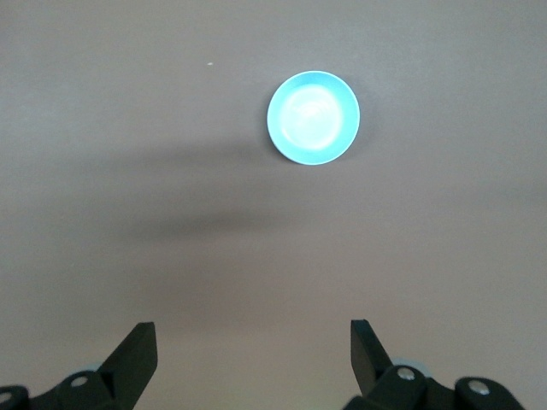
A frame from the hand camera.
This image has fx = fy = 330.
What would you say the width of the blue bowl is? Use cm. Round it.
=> 13
